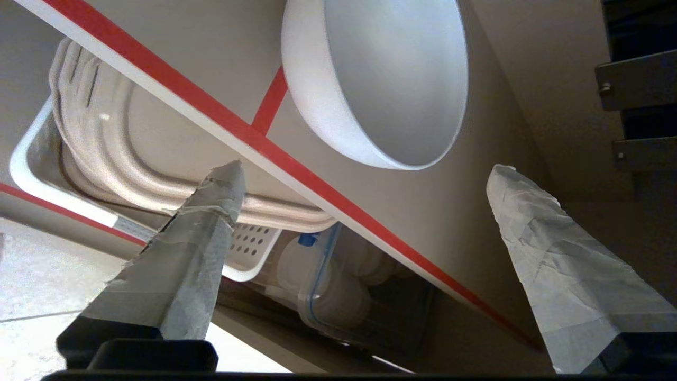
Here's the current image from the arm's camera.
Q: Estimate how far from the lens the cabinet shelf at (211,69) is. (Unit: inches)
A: 6.1 inches
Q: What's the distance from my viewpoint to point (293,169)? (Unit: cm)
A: 19.0 centimeters
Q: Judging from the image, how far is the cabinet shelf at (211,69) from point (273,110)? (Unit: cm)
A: 3.6 centimeters
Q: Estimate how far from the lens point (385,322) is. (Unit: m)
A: 0.560 meters
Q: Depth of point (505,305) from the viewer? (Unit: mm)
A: 416 millimeters
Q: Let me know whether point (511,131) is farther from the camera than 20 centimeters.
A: Yep
